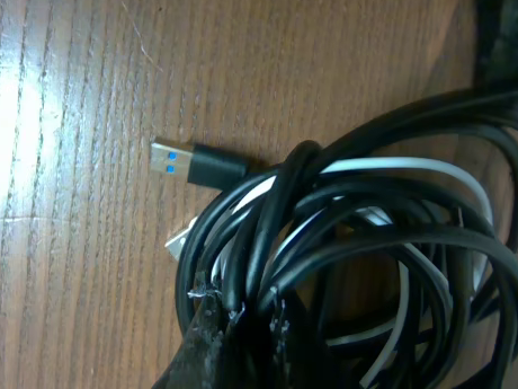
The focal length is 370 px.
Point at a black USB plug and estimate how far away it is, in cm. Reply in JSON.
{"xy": [211, 167], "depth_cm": 13.1}
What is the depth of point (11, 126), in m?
0.122
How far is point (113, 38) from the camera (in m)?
0.123
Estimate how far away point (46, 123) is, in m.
0.124
